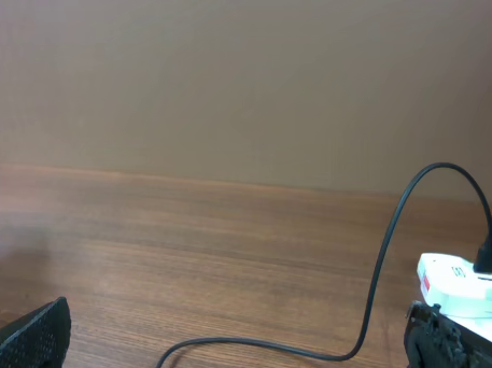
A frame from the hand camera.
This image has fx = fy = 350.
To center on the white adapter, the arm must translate right.
